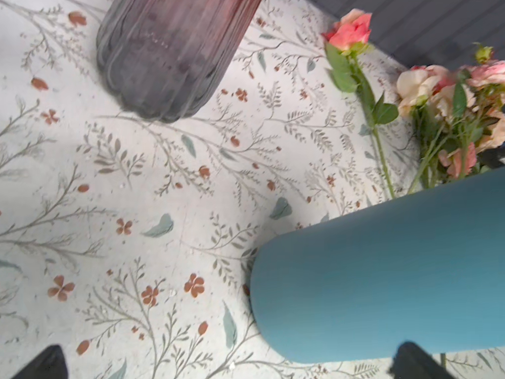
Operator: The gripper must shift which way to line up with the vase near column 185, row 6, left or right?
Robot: left
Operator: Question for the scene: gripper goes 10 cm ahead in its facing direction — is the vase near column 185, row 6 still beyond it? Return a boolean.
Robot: true
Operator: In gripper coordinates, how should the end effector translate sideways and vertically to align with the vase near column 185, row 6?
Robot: 2.7 cm to the left, then 8.1 cm up
